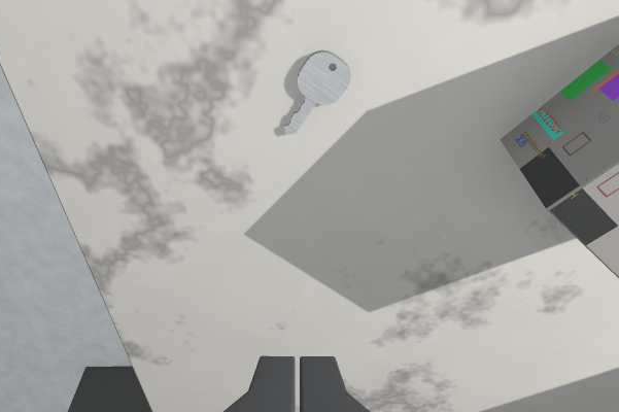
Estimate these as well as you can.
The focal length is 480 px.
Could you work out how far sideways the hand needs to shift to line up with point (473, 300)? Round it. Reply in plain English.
About 13 cm to the right, I think.
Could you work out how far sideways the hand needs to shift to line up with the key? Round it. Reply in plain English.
About 1 cm to the right, I think.
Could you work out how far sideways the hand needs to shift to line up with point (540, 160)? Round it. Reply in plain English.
About 12 cm to the right, I think.
